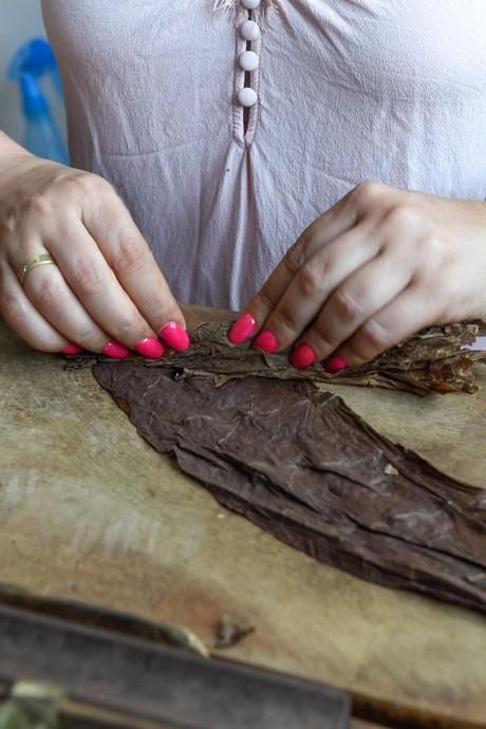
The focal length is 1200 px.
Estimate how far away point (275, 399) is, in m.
1.122
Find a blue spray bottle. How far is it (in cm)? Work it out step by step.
Pixel: (37, 101)
Edge pixels: (30, 42), (48, 159)
Span in the image = sqrt((48 - 30)^2 + (159 - 42)^2) = 118 px
Real span: about 18.1 cm
Distance = focal length * real span / span in the image = 1200 * 18.1 / 118 = 184.1 cm
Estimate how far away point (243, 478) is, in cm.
106.4
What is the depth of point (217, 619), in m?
0.981
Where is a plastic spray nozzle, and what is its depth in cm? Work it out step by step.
Pixel: (35, 62)
Edge pixels: (15, 55), (58, 71)
Span in the image = sqrt((58 - 15)^2 + (71 - 55)^2) = 46 px
Real span: about 7.0 cm
Distance = focal length * real span / span in the image = 1200 * 7.0 / 46 = 182.6 cm
